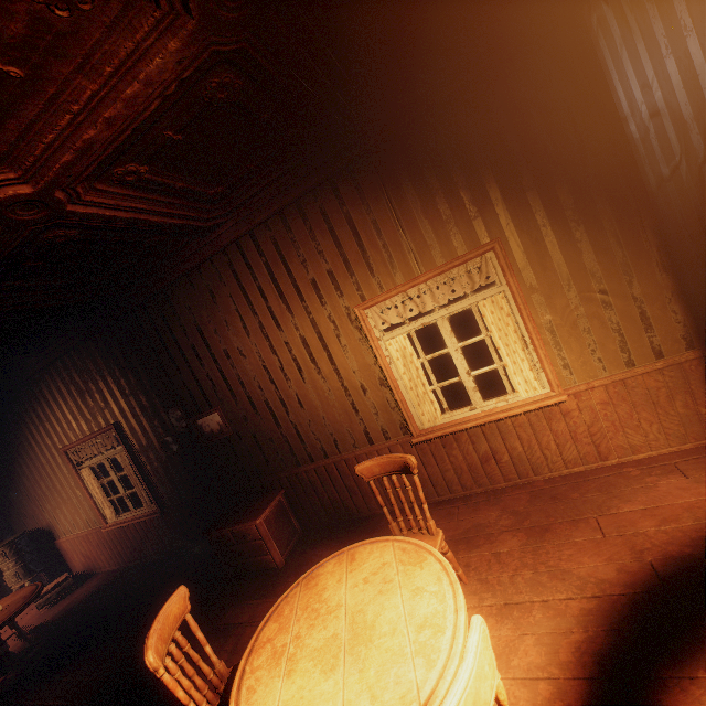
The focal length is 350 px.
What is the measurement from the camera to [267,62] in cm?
209

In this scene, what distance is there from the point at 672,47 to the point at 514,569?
3618 millimetres

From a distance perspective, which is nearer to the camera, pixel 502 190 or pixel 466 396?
pixel 502 190

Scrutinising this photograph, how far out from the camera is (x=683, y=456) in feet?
10.3

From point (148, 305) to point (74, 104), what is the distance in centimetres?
338

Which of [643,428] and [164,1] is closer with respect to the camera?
[164,1]

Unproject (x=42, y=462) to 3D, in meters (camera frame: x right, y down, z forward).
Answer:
(-5.76, 2.03, 6.54)

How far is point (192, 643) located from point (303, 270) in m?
4.15

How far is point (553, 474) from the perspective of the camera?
12.0 feet

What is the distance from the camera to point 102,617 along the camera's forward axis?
201 inches

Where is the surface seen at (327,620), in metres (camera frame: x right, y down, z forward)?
(-0.16, 1.61, 2.13)

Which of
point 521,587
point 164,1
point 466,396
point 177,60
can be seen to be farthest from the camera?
point 466,396

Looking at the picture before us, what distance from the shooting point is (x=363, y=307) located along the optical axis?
12.4 feet

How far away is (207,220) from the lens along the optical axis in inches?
148

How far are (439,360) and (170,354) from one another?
11.6 metres

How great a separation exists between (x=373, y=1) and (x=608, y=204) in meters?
2.38

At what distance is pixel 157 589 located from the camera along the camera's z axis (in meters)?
5.14

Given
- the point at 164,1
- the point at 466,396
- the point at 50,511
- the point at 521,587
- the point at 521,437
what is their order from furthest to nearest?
1. the point at 466,396
2. the point at 50,511
3. the point at 521,437
4. the point at 521,587
5. the point at 164,1

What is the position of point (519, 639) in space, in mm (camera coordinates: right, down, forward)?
(1096, 1890, 2330)

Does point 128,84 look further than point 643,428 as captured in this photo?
No

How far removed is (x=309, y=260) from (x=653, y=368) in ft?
11.4

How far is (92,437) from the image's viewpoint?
5.78 m

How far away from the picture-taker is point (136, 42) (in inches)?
64.2
